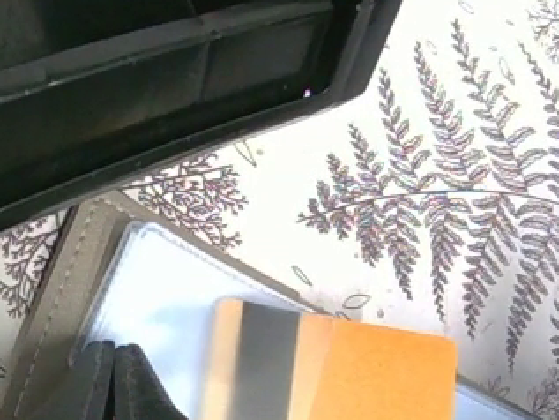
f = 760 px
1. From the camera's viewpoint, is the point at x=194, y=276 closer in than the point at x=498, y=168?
yep
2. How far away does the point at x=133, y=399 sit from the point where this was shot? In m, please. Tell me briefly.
Maybe 0.108m.
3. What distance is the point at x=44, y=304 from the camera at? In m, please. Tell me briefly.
Its depth is about 0.144m.
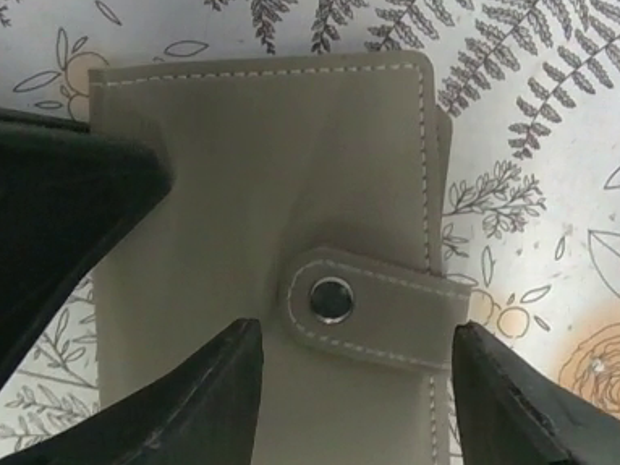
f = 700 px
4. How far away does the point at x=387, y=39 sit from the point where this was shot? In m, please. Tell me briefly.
Maybe 0.161m.
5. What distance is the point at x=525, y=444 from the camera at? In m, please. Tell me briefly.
Its depth is about 0.081m.
